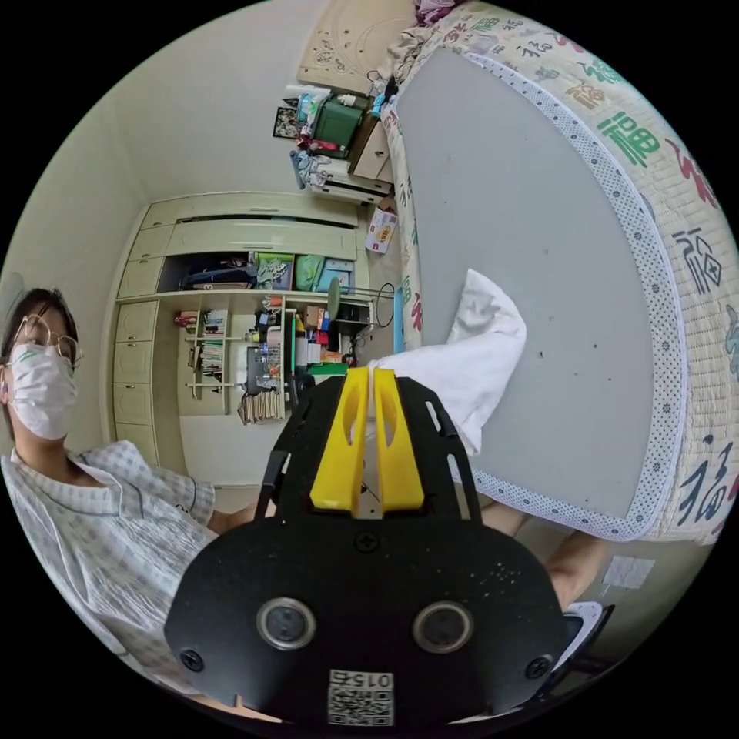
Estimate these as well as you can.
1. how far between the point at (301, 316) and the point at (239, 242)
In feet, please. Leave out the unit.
3.9
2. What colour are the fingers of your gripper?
Bright yellow
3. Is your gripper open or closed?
Your gripper is closed or very nearly closed, with the finger tips close together.
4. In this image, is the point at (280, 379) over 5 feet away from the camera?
Yes
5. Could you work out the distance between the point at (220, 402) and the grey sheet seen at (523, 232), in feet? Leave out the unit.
10.7
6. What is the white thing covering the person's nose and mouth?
Mask
